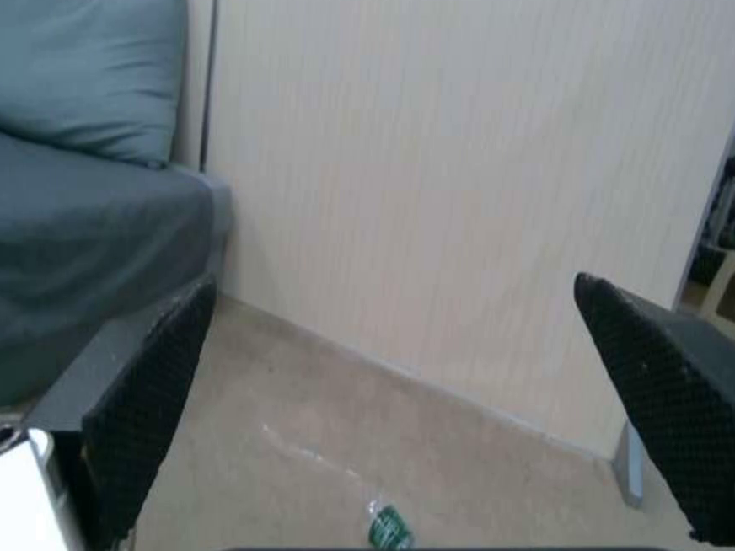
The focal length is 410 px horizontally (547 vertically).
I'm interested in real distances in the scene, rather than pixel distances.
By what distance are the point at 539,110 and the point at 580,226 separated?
228mm

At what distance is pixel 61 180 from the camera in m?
0.830

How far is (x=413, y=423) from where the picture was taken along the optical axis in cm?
101.7

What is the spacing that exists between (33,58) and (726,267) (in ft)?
9.906

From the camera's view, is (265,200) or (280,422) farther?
(265,200)

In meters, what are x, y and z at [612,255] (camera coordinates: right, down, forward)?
(0.577, -0.035, 0.973)

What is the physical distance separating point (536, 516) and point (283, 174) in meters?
0.918

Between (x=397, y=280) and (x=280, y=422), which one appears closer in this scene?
(x=280, y=422)

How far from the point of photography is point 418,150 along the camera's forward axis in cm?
107.1

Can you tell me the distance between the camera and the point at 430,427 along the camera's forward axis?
1019 mm

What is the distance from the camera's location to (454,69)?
1.004 meters

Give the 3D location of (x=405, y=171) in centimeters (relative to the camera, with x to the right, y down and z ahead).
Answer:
(10.1, -20.6, 109.3)

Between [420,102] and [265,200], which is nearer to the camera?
[420,102]

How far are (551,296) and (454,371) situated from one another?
299 millimetres

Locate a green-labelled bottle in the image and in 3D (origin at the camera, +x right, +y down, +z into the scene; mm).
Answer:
(389,528), at (35, 296, 637)

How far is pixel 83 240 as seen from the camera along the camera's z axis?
0.751 metres

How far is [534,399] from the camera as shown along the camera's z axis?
3.609 feet

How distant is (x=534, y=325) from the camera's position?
106.2cm
